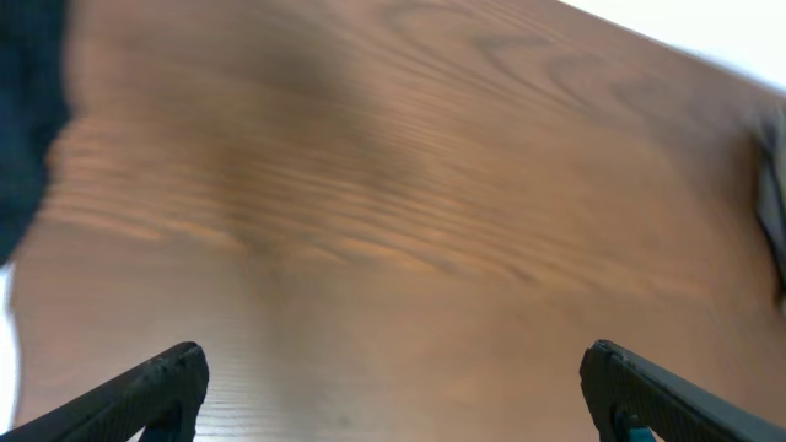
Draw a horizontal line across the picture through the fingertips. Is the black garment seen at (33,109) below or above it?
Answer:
Above.
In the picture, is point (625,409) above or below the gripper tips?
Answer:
Below.
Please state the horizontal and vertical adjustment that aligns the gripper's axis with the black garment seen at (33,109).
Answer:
Left by 25.4 centimetres / up by 2.1 centimetres.
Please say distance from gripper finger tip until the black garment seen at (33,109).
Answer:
Roughly 33.2 centimetres.
